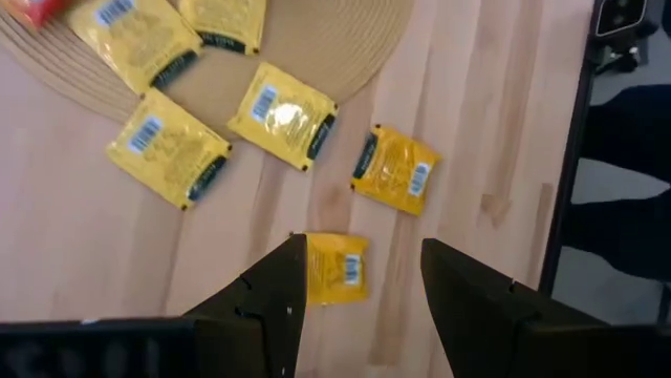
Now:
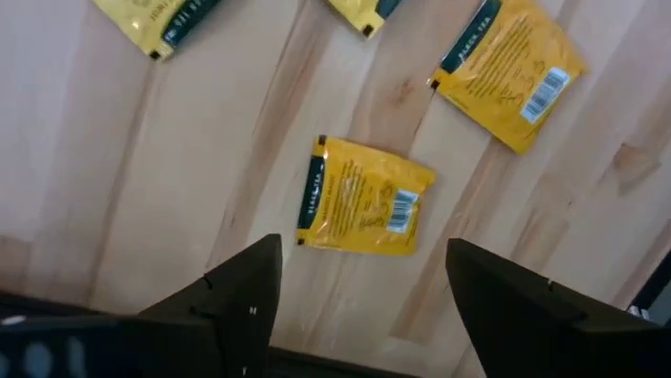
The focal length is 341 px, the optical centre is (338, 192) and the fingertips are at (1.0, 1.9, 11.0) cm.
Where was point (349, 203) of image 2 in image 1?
[317, 271]
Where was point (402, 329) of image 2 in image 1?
[376, 357]
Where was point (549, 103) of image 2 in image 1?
[423, 183]
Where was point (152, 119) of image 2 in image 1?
[185, 244]
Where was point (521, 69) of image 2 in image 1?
[400, 168]
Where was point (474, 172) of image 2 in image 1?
[393, 234]
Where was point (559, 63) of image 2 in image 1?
[421, 159]
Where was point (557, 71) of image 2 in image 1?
[422, 164]
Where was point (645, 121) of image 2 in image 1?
[490, 178]
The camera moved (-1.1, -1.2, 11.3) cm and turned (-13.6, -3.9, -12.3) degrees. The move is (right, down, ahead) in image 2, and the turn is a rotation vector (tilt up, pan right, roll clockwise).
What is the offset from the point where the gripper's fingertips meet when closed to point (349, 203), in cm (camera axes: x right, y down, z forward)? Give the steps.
Match in image 1: (317, 271)
Lens distortion: small
Corrected for the turn = (317, 271) rotated by (13.6, 3.9, 12.3) degrees = (333, 186)
Parallax in y = 186 − 203 = -17 px
Pixels from centre = 186 − 192 = -6 px
Depth = (focal length × move down − pixels from centre × move ahead) ÷ parallax = (341 × (-1.2) − (-6) × 11.3) ÷ (-17) = (-409.2 − (-67.8)) ÷ (-17) = -341.4 ÷ (-17) = 20.1 cm
Right of the camera = (x − centre x) × depth ÷ focal length = (349 − 338) × 20.1 ÷ 341 = 0.6 cm
Down from the camera = (y − centre y) × depth ÷ focal length = (203 − 192) × 20.1 ÷ 341 = 0.6 cm
From the fingertips = (right, down, depth) − fingertips = (0.6, 0.6, 20.1) − (1.0, 1.9, 11.0) = (-0.4, -1.3, 9.1) cm
Would closing now pinch that exact spot? no
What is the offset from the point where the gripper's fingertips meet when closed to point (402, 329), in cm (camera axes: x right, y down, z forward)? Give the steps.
Match in image 1: (376, 357)
Lens distortion: small
Corrected for the turn = (376, 357) rotated by (13.6, 3.9, 12.3) degrees = (370, 273)
Parallax in y = 273 − 329 = -56 px
Pixels from centre = 273 − 192 = 81 px
Depth = (focal length × move down − pixels from centre × move ahead) ÷ parallax = (341 × (-1.2) − 81 × 11.3) ÷ (-56) = (-409.2 − 915.3) ÷ (-56) = -1324.5 ÷ (-56) = 23.7 cm
Right of the camera = (x − centre x) × depth ÷ focal length = (402 − 338) × 23.7 ÷ 341 = 4.4 cm
Down from the camera = (y − centre y) × depth ÷ focal length = (329 − 192) × 23.7 ÷ 341 = 9.5 cm
From the fingertips = (right, down, depth) − fingertips = (4.4, 9.5, 23.7) − (1.0, 1.9, 11.0) = (3.4, 7.6, 12.7) cm
Would closing now pinch that exact spot? no
